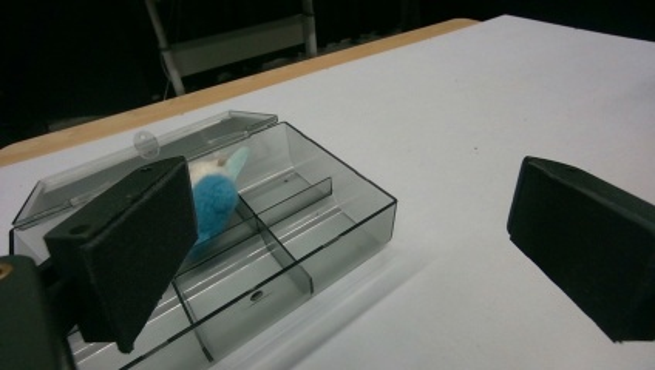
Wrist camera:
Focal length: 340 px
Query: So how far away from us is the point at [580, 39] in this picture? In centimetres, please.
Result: About 52.1 cm
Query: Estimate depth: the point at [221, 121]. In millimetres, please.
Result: About 366 mm
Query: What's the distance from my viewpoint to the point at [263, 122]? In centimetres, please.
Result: About 26.4 cm
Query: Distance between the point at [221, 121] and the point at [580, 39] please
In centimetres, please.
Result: About 55.8 cm
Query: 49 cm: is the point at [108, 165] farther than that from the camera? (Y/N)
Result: N
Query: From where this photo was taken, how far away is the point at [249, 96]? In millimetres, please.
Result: About 416 mm
